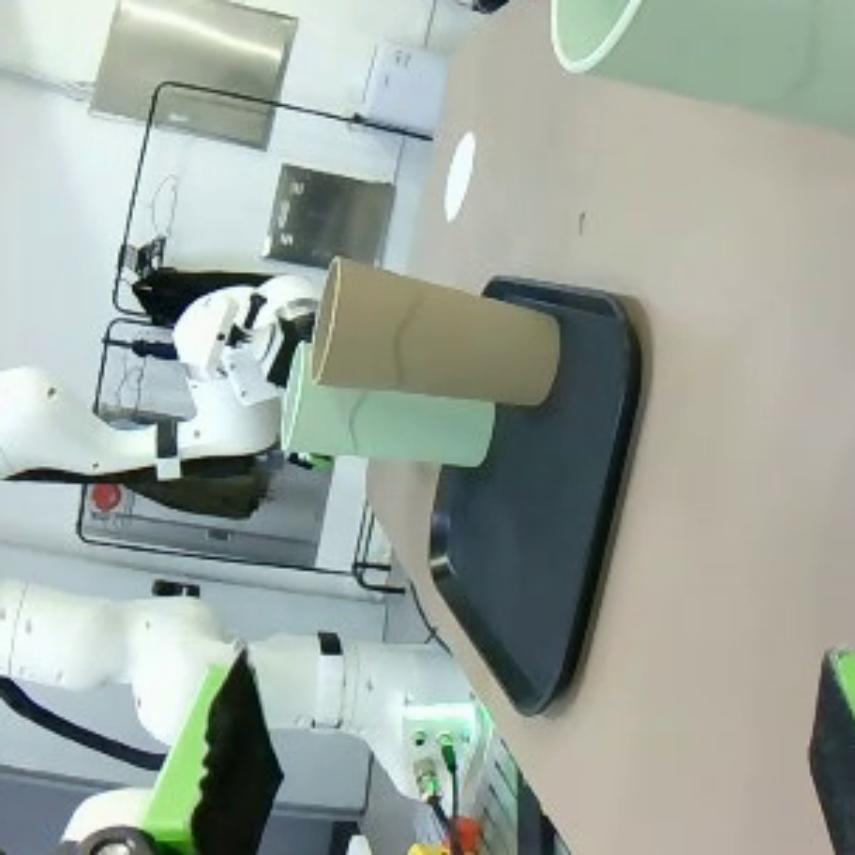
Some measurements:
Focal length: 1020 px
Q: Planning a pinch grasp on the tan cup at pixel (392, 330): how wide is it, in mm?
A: 70 millimetres.
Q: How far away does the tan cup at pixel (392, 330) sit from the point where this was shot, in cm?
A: 63.9 centimetres.
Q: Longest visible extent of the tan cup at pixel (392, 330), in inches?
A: 6.5 inches.
